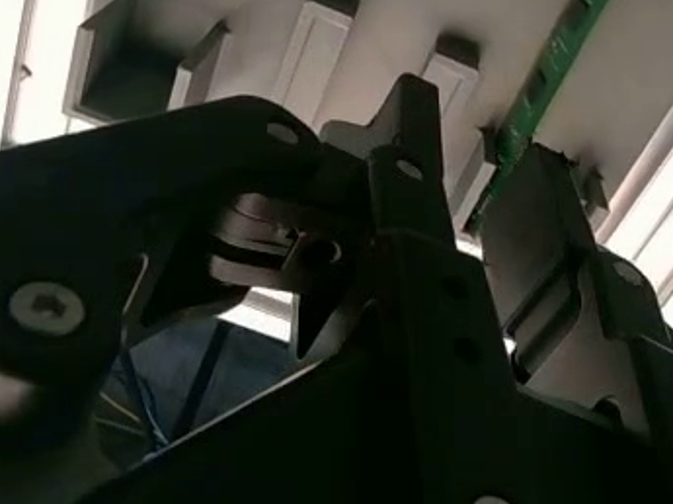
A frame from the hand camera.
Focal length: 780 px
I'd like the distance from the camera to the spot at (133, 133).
10.1 cm.
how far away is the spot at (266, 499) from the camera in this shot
6.9 cm.
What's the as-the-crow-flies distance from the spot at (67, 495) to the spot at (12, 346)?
1.4 cm.
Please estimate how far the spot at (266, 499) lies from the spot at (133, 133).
5.2 cm.
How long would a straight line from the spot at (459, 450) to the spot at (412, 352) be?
1.2 cm.
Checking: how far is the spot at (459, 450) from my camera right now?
7.2 cm.
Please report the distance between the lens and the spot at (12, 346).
7.0 cm.
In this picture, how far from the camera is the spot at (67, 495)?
7.2 cm.
